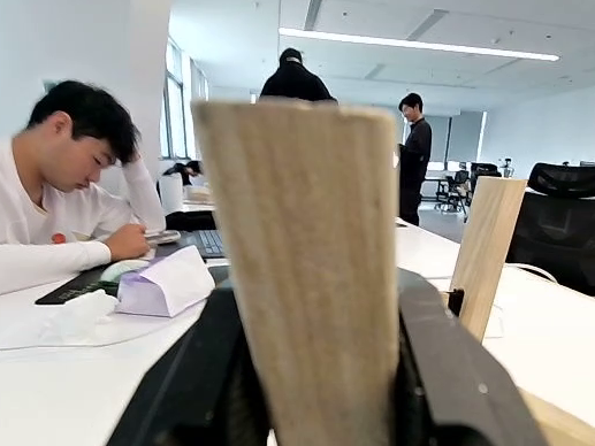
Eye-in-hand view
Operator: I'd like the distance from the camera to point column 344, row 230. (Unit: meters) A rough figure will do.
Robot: 0.05 meters
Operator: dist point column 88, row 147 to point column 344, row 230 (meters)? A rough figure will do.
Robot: 0.92 meters
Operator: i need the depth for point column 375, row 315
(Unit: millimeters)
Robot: 55 millimeters
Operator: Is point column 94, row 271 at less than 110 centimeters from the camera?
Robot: yes
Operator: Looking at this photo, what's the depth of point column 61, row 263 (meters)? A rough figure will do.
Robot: 0.65 meters
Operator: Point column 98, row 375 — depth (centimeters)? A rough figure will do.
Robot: 36 centimeters
